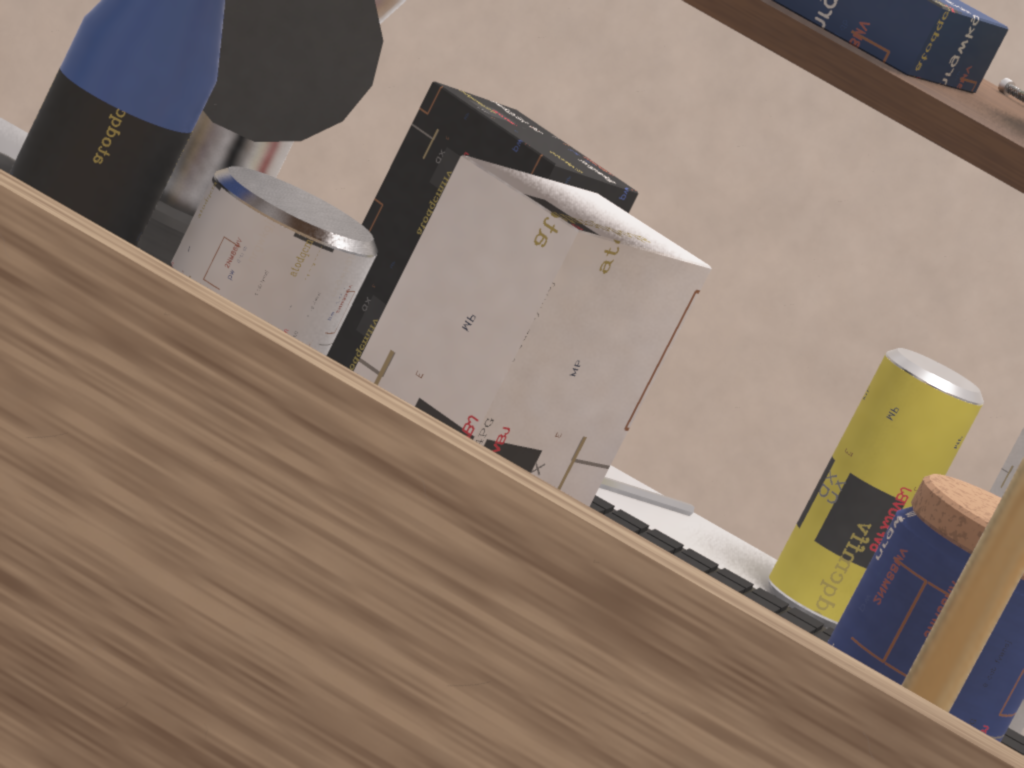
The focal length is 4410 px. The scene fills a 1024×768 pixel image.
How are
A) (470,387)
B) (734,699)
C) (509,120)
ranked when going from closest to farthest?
(734,699) < (470,387) < (509,120)

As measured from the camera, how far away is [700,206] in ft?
15.238

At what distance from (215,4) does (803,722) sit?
59.4 cm

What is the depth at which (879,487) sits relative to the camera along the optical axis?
212.3 centimetres

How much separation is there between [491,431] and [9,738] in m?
0.414

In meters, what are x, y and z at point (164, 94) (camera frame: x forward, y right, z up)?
(1.783, -0.140, 0.117)

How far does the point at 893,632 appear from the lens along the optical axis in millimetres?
1807

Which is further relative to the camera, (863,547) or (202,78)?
(863,547)

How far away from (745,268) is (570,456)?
112.35 inches

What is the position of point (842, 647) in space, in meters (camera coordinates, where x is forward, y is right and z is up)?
(1.826, 0.137, -0.109)

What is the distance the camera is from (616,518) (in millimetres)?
2062

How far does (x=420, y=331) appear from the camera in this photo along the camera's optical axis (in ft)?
5.794

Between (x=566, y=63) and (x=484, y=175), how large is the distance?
292.9 cm

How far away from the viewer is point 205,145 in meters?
2.149

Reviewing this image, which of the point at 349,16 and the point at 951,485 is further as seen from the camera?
the point at 349,16

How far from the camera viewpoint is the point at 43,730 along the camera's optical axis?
136.9cm

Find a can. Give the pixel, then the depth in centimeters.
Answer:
[873, 479], 212.3 centimeters

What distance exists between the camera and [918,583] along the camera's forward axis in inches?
70.97
